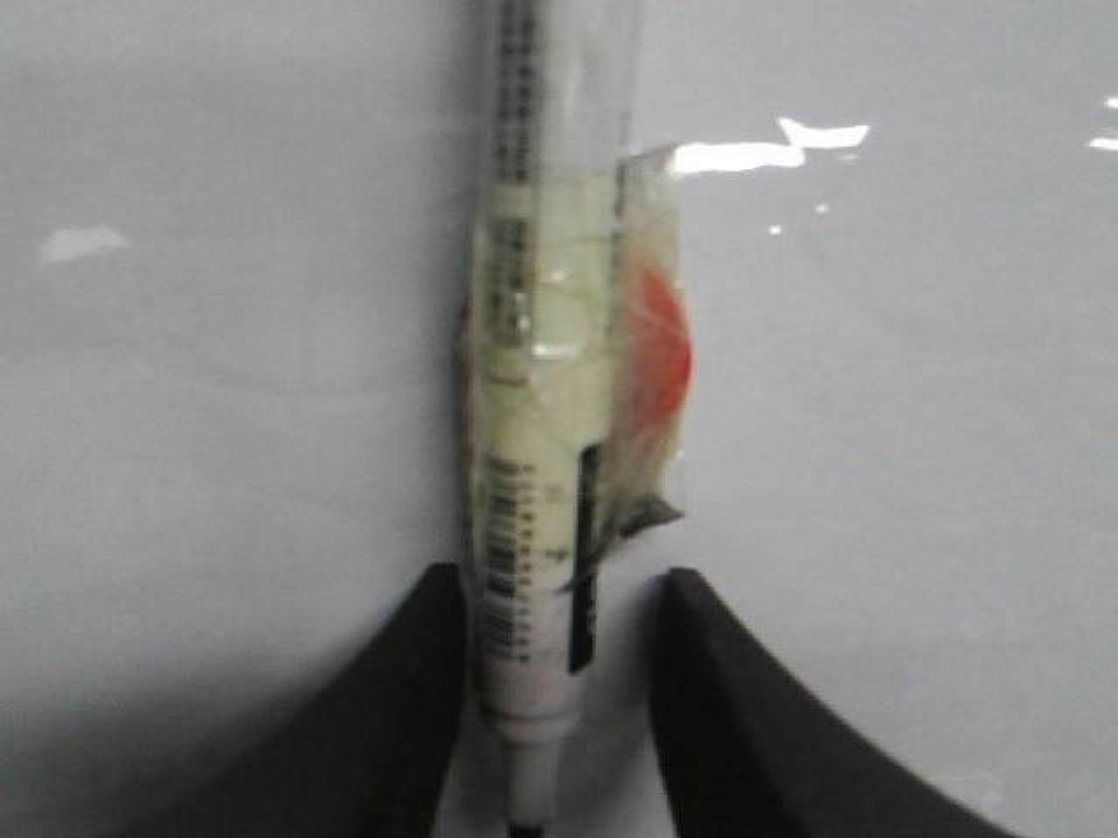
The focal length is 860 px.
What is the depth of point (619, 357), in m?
0.093
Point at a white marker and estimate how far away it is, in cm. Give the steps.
Pixel: (542, 339)
Edges: (471, 412), (611, 420)
Span in pixels = √((611 − 471)² + (420 − 412)²) = 140 px
Physical span ≈ 1.5 cm
Depth = focal length × physical span ÷ span in pixels = 860 × 1.5 ÷ 140 = 9.2 cm
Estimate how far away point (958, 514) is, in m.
0.122
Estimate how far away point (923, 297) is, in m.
0.114
